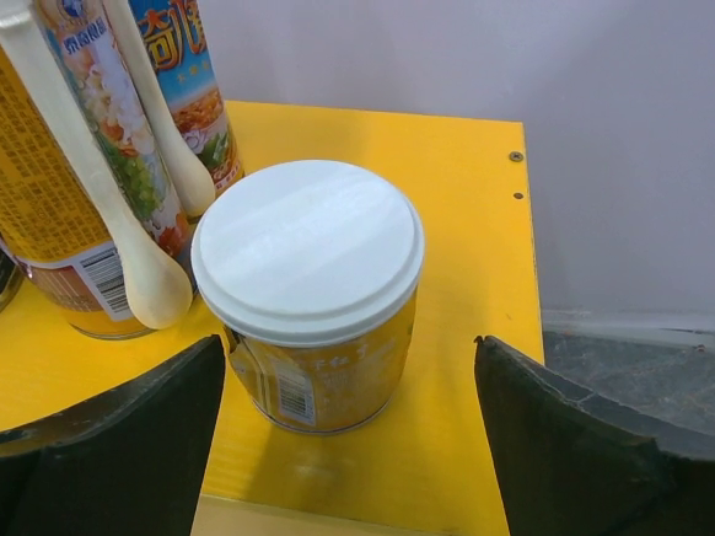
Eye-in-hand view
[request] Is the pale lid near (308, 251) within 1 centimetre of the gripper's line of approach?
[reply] no
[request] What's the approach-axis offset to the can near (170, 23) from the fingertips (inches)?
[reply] about 4.1 inches
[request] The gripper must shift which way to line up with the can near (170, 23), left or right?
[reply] left
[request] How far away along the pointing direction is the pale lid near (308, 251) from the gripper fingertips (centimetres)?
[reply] about 0.9 centimetres
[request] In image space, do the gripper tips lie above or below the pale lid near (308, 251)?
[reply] below
